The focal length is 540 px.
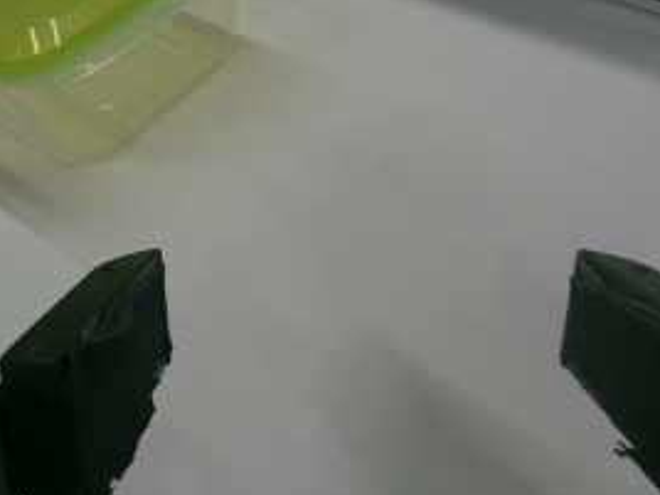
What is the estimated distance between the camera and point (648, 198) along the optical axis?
0.563 feet

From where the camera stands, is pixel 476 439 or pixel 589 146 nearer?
pixel 476 439

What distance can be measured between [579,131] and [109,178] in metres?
0.164

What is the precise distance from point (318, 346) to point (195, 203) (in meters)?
0.066

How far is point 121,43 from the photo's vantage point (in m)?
0.149

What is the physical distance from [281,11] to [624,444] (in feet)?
0.665

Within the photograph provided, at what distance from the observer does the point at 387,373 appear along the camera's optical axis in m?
0.145

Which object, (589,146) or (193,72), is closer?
(589,146)

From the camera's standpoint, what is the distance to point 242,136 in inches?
7.57

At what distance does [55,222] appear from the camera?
0.576ft

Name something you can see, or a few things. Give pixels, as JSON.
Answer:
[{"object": "box", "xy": [30, 30]}]

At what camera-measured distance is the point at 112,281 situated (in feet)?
0.265

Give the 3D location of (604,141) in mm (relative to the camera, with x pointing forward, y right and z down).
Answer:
(184, 94, -36)

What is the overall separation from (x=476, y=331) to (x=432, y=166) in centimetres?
6.0

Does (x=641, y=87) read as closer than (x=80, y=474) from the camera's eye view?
No

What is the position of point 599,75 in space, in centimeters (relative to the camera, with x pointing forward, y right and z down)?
(20.1, 10.1, -6.4)

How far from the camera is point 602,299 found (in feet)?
0.273

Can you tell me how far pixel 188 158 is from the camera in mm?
188
